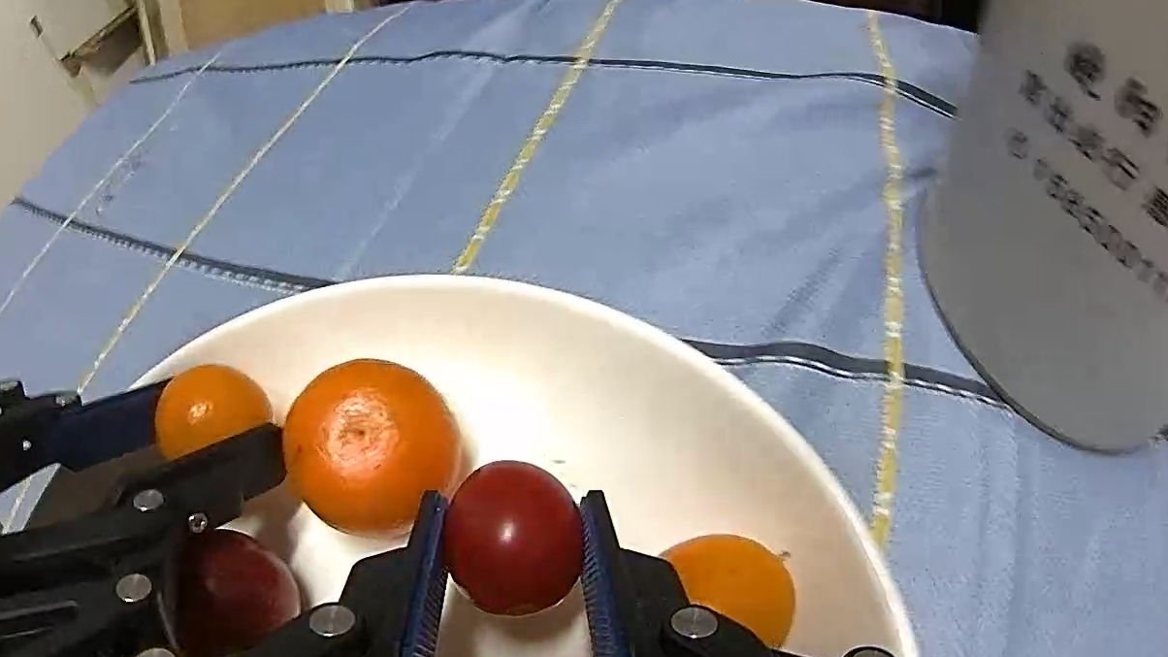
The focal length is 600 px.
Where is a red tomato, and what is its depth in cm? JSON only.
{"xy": [513, 527], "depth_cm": 10.7}
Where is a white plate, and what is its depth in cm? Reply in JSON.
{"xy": [562, 382], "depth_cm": 15.7}
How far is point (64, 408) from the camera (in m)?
0.132
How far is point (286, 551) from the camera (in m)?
0.158
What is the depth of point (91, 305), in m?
0.260
